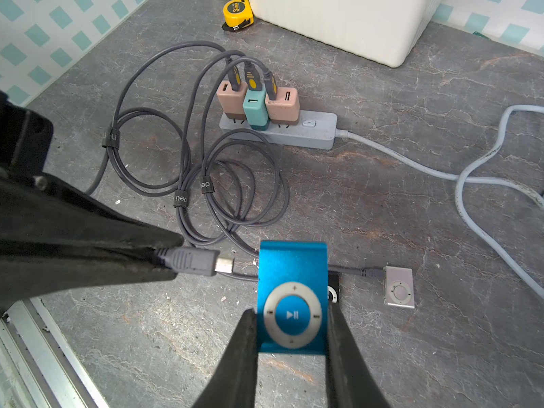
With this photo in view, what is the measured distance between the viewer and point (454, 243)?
0.262 metres

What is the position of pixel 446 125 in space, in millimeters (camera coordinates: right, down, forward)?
(252, -105, 311)

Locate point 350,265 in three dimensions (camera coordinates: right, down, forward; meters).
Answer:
(0.097, 0.070, 0.277)

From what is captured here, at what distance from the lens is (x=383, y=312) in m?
0.254

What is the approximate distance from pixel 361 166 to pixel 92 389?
1.388 ft

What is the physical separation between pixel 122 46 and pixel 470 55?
2.190 ft

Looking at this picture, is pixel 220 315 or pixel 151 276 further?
pixel 220 315

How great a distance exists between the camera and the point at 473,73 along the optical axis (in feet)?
1.083

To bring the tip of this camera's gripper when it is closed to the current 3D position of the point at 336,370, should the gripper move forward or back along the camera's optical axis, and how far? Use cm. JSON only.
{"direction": "back", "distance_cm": 3.3}

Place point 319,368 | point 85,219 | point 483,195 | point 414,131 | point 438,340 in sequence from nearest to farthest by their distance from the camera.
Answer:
1. point 319,368
2. point 85,219
3. point 438,340
4. point 483,195
5. point 414,131

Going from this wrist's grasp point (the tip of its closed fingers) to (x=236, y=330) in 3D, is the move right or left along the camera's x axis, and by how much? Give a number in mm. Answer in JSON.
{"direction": "left", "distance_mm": 19}

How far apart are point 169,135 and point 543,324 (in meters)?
0.537

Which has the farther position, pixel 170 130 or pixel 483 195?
pixel 170 130

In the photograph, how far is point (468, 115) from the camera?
0.310 m

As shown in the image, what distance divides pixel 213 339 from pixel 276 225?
14.8cm

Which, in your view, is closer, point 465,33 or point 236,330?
point 236,330

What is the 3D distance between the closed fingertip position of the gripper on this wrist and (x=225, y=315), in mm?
214

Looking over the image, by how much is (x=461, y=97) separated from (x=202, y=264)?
0.422 m

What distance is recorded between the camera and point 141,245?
0.098m

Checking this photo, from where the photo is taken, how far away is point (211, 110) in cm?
40.0

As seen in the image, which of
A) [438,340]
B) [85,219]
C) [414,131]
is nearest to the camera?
[85,219]

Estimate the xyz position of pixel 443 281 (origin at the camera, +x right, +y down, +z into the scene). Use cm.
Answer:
(19.7, 8.3, 25.2)

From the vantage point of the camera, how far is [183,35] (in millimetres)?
483

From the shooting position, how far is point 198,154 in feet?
1.227

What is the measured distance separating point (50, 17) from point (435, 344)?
876 mm

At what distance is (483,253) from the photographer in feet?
0.831

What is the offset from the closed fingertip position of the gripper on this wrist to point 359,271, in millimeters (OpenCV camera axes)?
(97, 25, 168)
